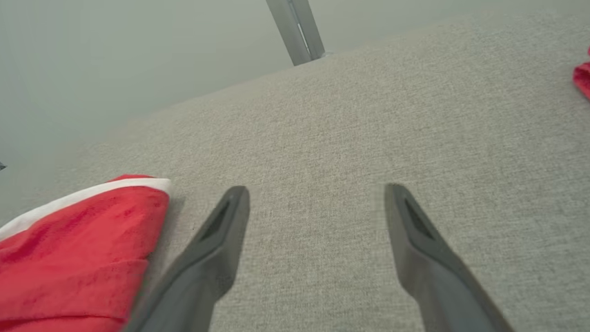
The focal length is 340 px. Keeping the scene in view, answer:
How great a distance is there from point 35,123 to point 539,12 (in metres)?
1.073

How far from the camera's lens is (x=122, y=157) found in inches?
14.45

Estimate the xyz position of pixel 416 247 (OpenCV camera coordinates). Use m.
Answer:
(0.029, 0.019, 0.080)

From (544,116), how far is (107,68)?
2.683 ft

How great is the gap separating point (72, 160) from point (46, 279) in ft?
0.939

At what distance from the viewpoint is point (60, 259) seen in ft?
0.684

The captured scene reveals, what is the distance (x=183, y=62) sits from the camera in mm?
734

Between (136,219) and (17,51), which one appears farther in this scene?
(17,51)

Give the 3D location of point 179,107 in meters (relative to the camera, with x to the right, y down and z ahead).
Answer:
(-0.145, -0.074, 0.432)

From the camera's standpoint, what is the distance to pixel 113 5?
664 millimetres

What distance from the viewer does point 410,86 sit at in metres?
0.262

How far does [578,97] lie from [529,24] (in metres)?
0.116

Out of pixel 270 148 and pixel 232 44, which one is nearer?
pixel 270 148

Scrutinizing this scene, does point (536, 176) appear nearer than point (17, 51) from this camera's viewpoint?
Yes

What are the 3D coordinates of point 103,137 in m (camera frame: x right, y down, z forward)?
(-0.250, -0.038, 0.448)

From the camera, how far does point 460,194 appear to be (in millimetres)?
174

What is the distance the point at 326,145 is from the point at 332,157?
0.051ft

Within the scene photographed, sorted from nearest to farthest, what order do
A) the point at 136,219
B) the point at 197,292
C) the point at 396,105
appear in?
the point at 197,292 < the point at 136,219 < the point at 396,105

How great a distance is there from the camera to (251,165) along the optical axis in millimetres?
261

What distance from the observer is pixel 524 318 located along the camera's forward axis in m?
0.128

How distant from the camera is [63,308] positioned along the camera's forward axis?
17.4 cm

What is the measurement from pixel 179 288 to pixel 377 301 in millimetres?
107

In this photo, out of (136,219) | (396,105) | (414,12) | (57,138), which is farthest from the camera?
(57,138)
